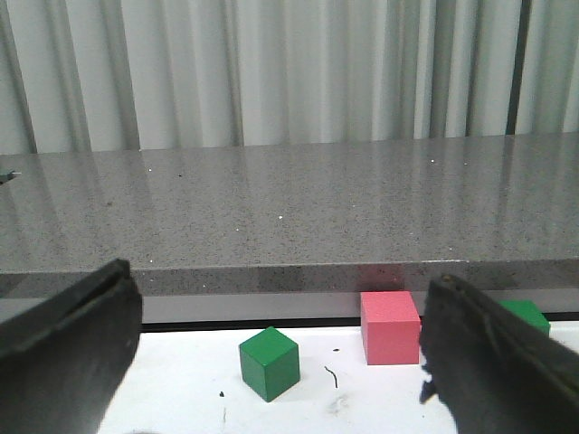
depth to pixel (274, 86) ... 113.0cm
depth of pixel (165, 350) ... 56.6cm
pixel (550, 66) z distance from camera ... 109.6cm
